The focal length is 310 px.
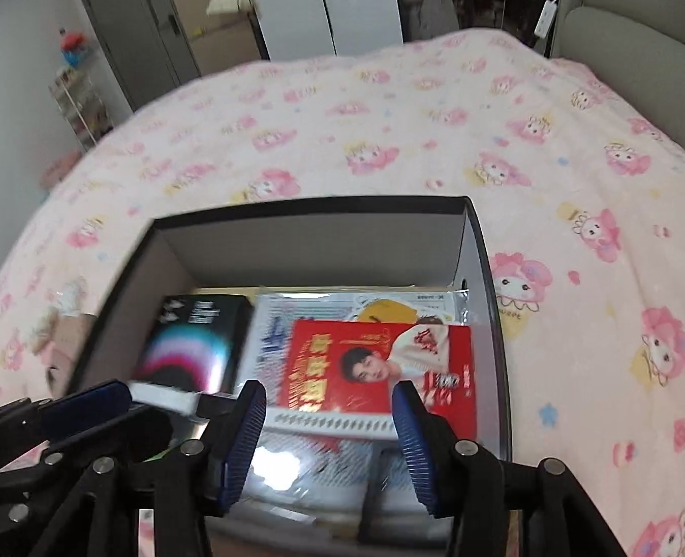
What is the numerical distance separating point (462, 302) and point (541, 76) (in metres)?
0.658

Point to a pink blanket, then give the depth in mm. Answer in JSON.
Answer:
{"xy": [434, 126], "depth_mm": 484}

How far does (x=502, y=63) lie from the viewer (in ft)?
1.887

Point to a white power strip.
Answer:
[545, 17]

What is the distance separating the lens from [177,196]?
0.476 m

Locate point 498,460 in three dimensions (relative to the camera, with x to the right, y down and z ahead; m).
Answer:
(0.042, 0.047, 0.065)

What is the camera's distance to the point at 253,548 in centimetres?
15.9

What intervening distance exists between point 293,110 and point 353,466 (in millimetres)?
670

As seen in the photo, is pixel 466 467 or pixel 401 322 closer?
pixel 466 467

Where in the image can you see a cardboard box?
(220, 25)

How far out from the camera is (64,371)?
271mm

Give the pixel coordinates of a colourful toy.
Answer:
[73,44]

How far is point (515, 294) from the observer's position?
0.261 m

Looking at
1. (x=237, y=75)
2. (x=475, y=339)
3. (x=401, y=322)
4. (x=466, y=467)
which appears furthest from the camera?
(x=237, y=75)

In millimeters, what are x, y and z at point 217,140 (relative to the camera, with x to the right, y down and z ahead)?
(-265, -306, 595)

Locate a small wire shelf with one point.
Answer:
(78, 106)

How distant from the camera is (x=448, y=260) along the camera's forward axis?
27.1 centimetres

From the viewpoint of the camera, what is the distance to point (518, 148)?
1.335ft

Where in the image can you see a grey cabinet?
(139,34)

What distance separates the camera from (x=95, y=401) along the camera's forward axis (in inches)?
4.18

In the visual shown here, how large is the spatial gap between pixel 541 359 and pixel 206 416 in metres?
0.271

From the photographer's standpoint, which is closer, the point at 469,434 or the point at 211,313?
the point at 469,434

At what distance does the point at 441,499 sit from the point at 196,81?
4.514ft
